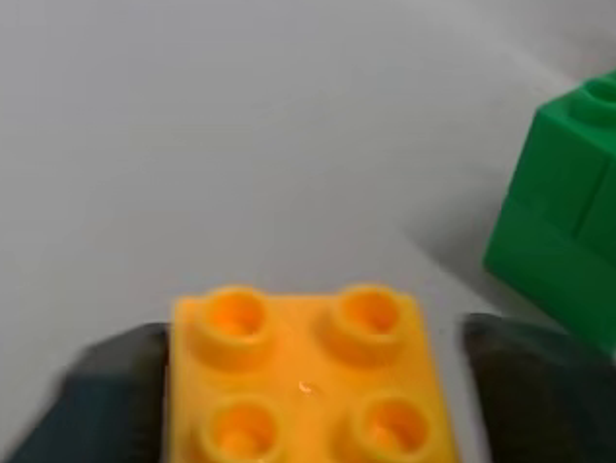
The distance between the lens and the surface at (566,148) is 0.135 m.
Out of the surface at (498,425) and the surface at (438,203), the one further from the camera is the surface at (438,203).
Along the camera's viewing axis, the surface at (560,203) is 0.139 m out.
